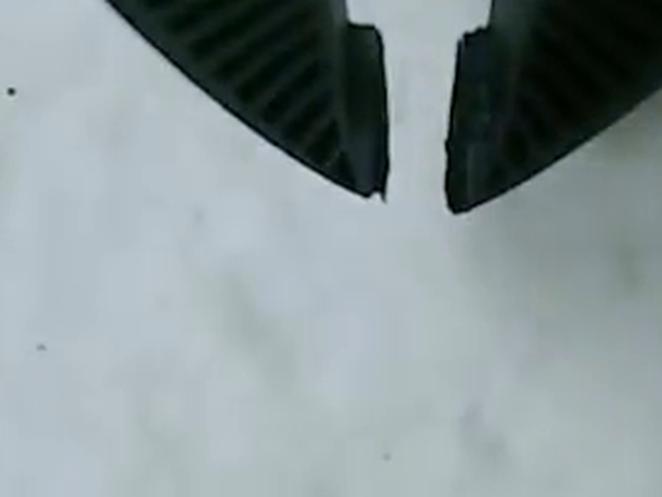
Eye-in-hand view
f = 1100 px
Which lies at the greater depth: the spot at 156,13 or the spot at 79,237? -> the spot at 79,237
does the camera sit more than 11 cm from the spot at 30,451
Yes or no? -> yes
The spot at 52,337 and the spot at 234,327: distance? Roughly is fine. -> 3 cm
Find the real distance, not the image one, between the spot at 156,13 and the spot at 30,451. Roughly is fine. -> 9 cm
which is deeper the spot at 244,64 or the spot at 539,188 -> the spot at 539,188
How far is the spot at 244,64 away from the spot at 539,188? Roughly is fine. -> 5 cm
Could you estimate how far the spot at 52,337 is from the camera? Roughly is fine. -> 17 cm
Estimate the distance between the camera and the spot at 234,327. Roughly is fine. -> 16 cm
